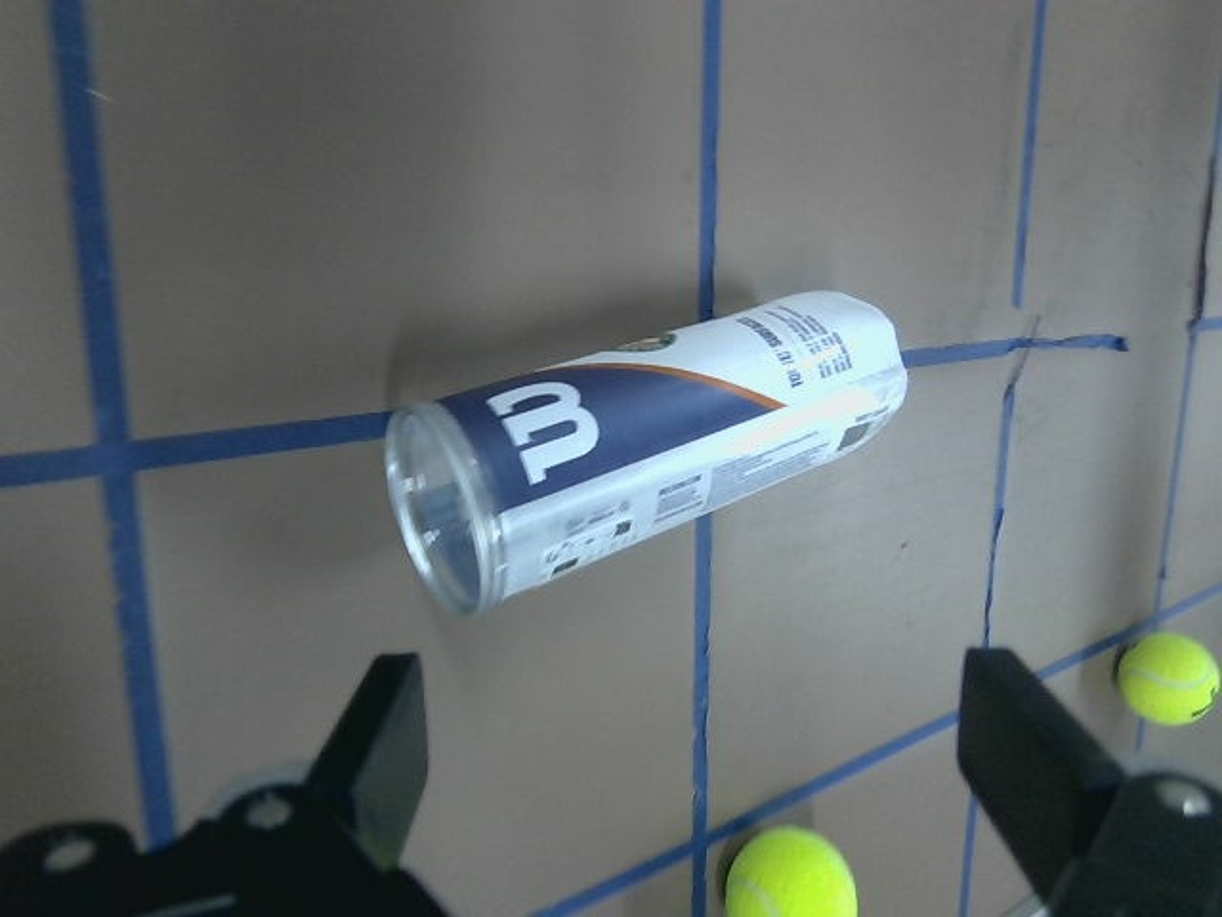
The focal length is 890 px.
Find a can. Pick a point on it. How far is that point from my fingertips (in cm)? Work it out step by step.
Where the fingertips would meet: pixel (691, 672), depth ≈ 15.9 cm
Can: pixel (531, 476), depth ≈ 28.5 cm
Forward = object depth − fingertip depth = 28.5 − 15.9 = 12.6 cm
Right of the fingertips ≈ -4.2 cm
Down from the fingertips ≈ -3.2 cm
Distance = √(forward² + right² + down²) = √(12.6² + (-4.2)² + (-3.2)²) = 13.7 cm
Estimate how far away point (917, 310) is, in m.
0.49
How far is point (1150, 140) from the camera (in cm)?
59.6
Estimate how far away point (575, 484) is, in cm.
29.3
